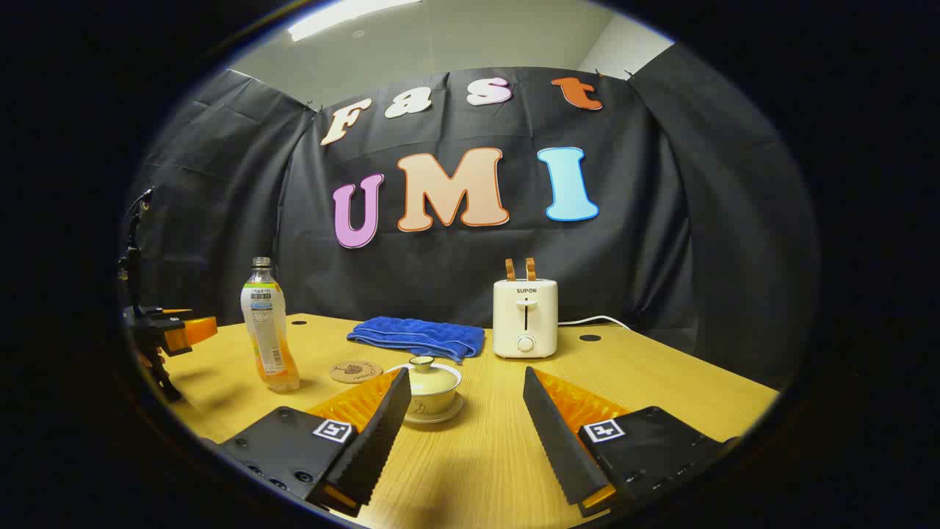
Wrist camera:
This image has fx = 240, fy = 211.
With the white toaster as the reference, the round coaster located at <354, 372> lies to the left in the picture.
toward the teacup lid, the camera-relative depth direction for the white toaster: closer
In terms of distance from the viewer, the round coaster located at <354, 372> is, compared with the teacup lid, farther.
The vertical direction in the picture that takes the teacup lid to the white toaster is up.
